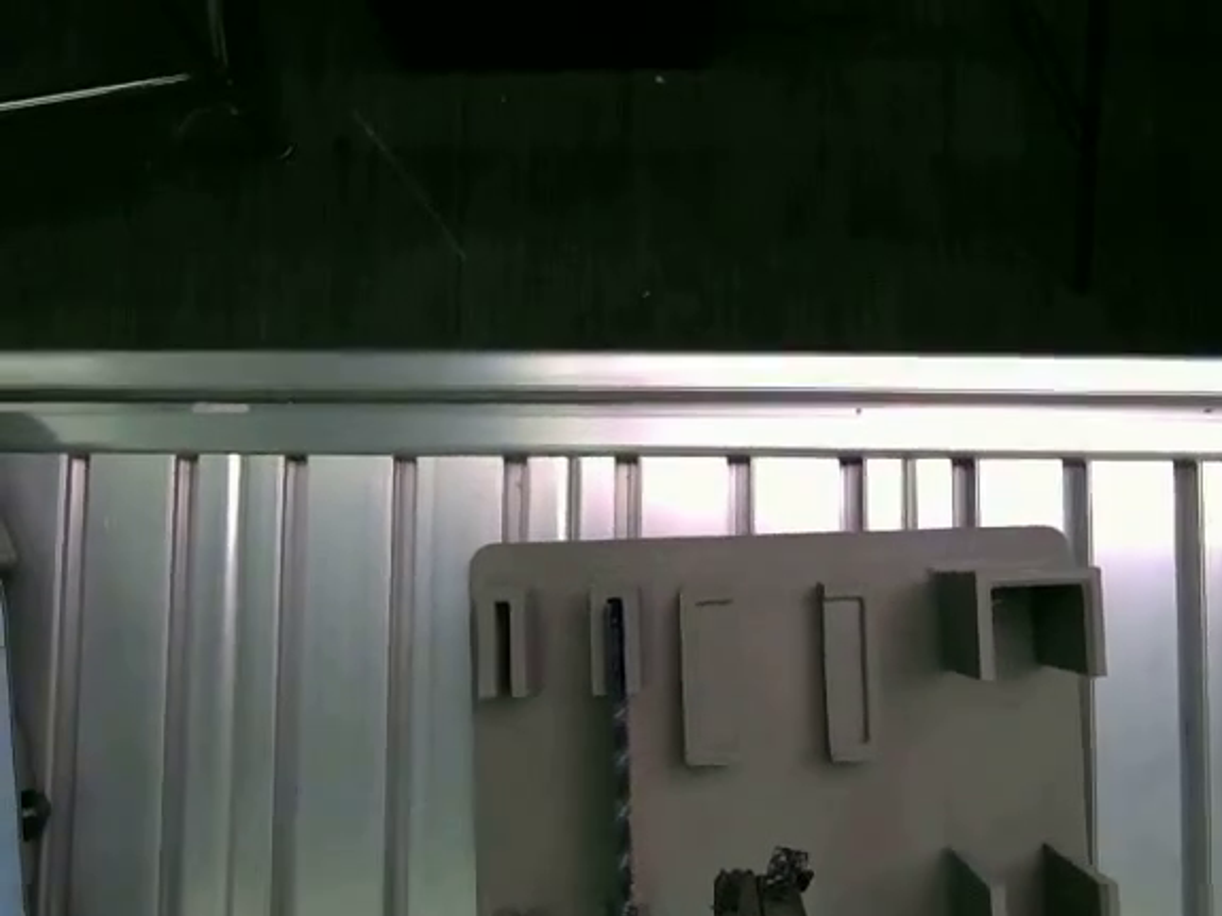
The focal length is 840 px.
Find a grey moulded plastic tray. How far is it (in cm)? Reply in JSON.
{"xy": [861, 702], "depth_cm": 27.8}
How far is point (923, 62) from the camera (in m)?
1.121
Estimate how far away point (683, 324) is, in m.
1.092
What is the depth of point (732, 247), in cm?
110.0
